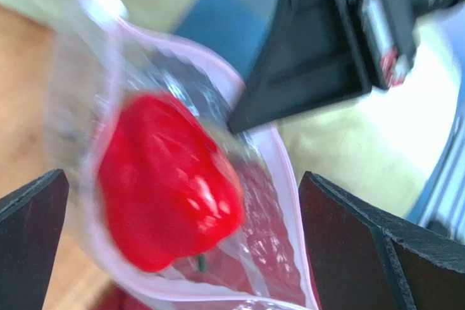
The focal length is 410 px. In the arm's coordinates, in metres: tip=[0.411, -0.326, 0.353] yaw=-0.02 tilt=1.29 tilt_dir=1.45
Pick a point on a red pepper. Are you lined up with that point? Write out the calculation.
Red pepper: pixel (169, 185)
Going straight down, the gripper lands at: (139, 216)
Error right in the picture ≈ 0.011 m
Error up in the picture ≈ 0.013 m
Picture right, in the arm's axes = (cos(yaw), sin(yaw)) = (cos(-0.02), sin(-0.02)) = (1.000, -0.020)
Picture up, in the arm's axes = (-sin(yaw), cos(yaw)) = (0.020, 1.000)
Move = error right × picture right + error up × picture up = 0.011 × (1.000, -0.020) + 0.013 × (0.020, 1.000) = (0.011, 0.013) m
Target = tip + move = (0.411, -0.326) + (0.011, 0.013) = (0.422, -0.313) m
Distance to move = √(0.011² + 0.013²) = 0.017 m
Lined up (within 0.02 m)? 0.017 < 0.02, so yes
